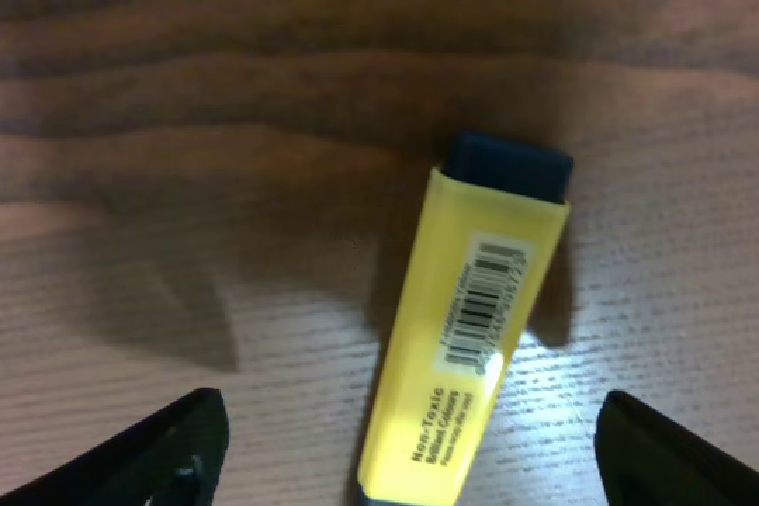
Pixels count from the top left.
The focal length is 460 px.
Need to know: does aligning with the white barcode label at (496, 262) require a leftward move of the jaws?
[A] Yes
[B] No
[B] No

